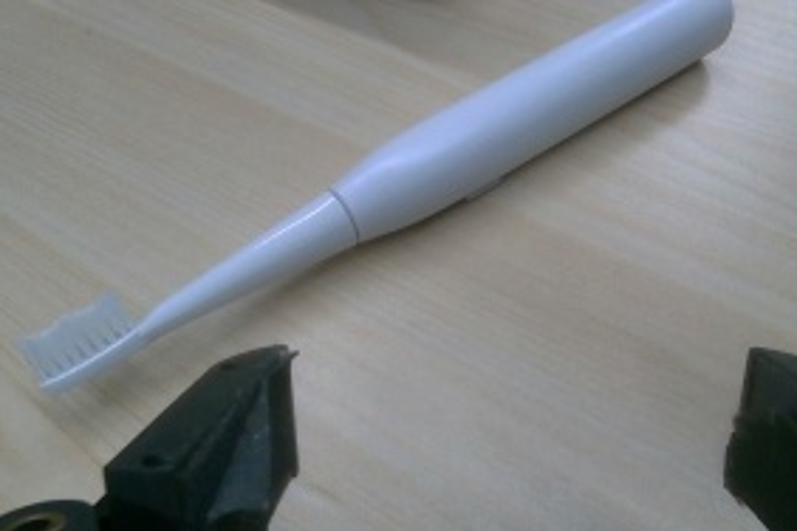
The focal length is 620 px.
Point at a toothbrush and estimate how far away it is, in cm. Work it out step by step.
Pixel: (453, 156)
Edge pixels: (368, 160), (404, 227)
Size in pixels = √((404 - 368)² + (227 - 160)²) = 76 px
Real size ≈ 2.0 cm
Depth = focal length · real size / size in pixels = 620 · 2.0 / 76 = 16.3 cm
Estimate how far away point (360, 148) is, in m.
0.196
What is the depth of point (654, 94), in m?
0.208
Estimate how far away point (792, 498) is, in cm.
8.2
